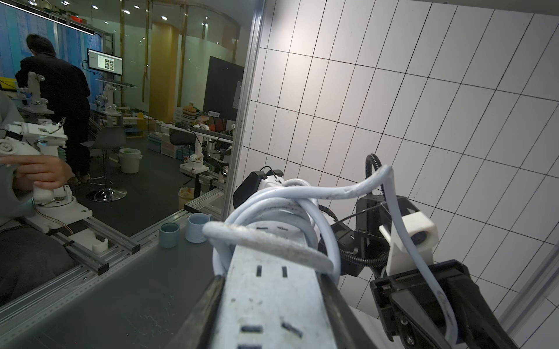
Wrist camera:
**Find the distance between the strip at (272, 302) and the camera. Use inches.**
~2.9 inches.

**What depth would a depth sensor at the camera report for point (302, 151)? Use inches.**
~28.4 inches.

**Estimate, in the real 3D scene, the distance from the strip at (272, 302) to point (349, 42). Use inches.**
~28.2 inches.

